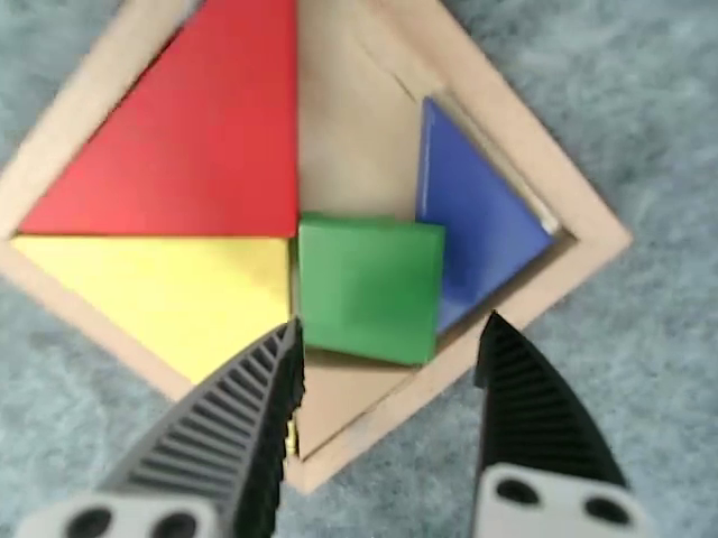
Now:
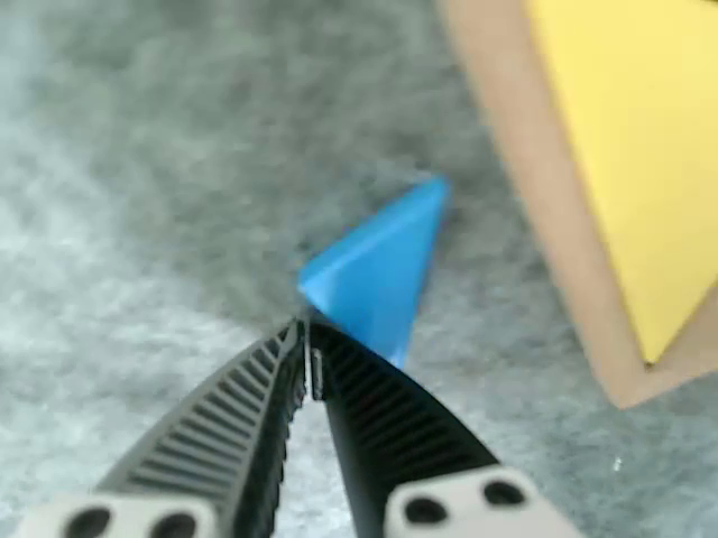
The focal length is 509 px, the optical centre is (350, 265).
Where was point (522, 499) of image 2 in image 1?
on the gripper
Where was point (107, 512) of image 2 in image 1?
on the gripper
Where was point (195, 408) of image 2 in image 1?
on the gripper
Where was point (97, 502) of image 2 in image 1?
on the gripper
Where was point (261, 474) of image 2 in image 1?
on the gripper
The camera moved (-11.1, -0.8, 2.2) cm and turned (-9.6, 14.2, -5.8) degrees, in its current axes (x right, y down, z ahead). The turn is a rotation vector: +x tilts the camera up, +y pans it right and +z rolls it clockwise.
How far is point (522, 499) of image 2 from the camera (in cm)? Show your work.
In image 1: it moves with the camera, so can't triangulate
Depth by eye: about 7.3 cm
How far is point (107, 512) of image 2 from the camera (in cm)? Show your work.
In image 1: it moves with the camera, so can't triangulate
Depth by eye: about 7.0 cm
